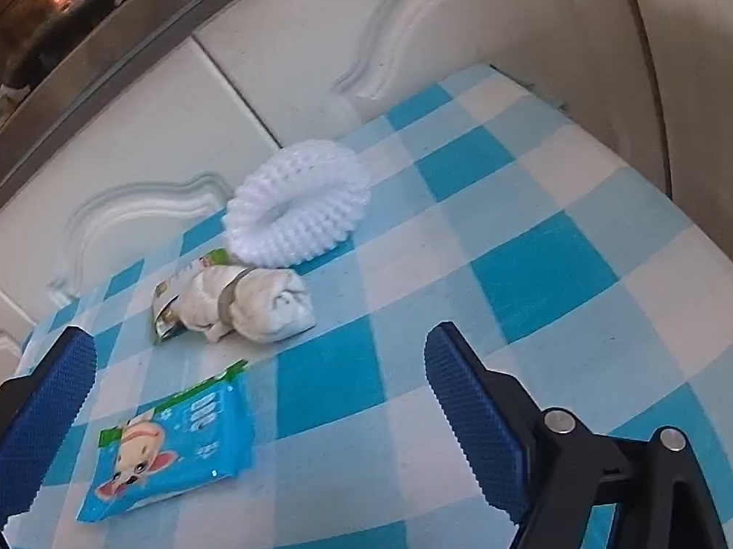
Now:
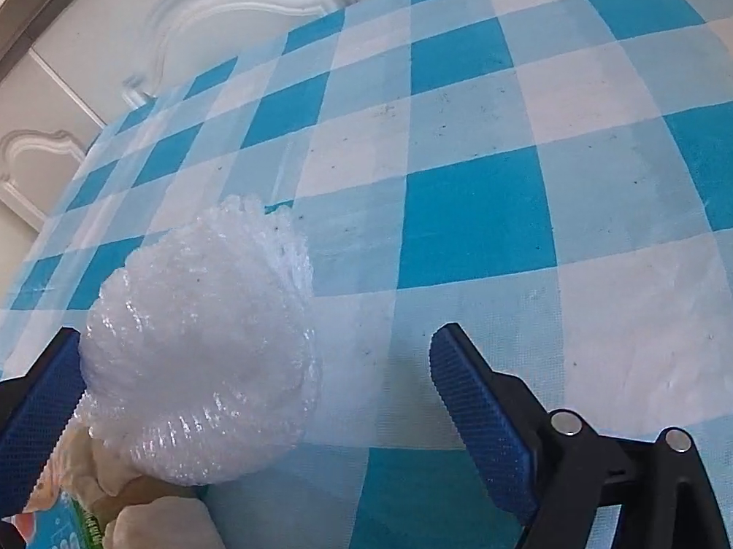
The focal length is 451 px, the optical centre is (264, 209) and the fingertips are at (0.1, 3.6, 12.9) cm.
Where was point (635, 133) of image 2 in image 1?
[447, 283]
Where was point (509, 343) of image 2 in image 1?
[358, 460]
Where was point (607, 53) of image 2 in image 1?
[428, 218]
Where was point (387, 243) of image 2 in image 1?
[266, 409]
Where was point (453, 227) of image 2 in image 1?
[312, 388]
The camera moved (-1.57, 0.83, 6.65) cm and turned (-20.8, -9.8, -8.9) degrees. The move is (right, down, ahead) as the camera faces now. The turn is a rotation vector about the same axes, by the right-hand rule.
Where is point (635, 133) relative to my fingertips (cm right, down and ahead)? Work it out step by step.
In image 1: (447, 283)
Lens distortion: too large to triangulate
Estimated depth ≈ 12.3 cm
Right of the camera ≈ 13.8 cm
Down from the camera ≈ -2.8 cm
Offset = (right, down, depth) - fingertips = (13.8, -2.8, 12.3) - (0.1, 3.6, 12.9) = (13.7, -6.4, -0.6) cm
Between the fingers? no
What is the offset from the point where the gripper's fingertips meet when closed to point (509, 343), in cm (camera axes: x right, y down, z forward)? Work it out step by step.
In image 1: (358, 460)
Lens distortion: too large to triangulate
Estimated depth ≈ 11.3 cm
Right of the camera ≈ 7.1 cm
Down from the camera ≈ 3.9 cm
Offset = (right, down, depth) - fingertips = (7.1, 3.9, 11.3) - (0.1, 3.6, 12.9) = (7.0, 0.3, -1.6) cm
Between the fingers? no
